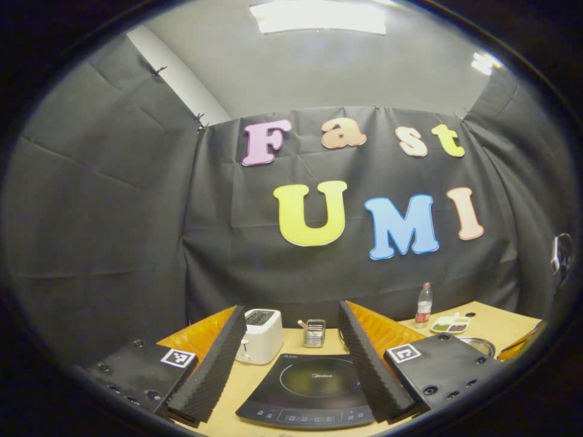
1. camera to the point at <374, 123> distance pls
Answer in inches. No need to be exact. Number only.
41
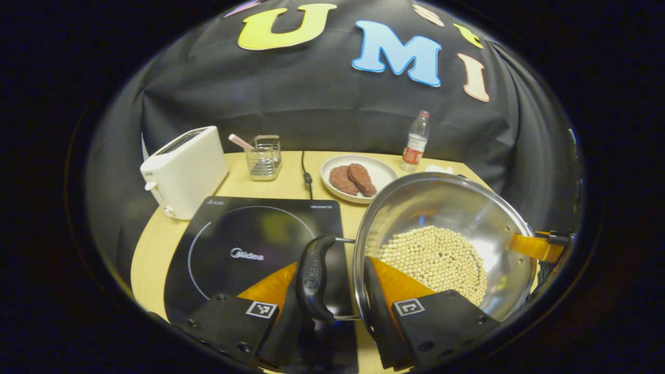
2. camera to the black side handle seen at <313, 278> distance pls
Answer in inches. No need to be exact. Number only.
4
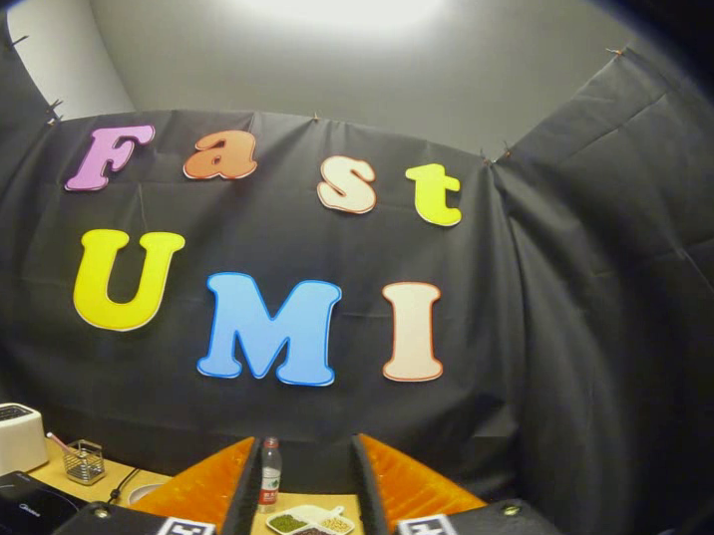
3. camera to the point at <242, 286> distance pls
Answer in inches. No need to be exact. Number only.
31
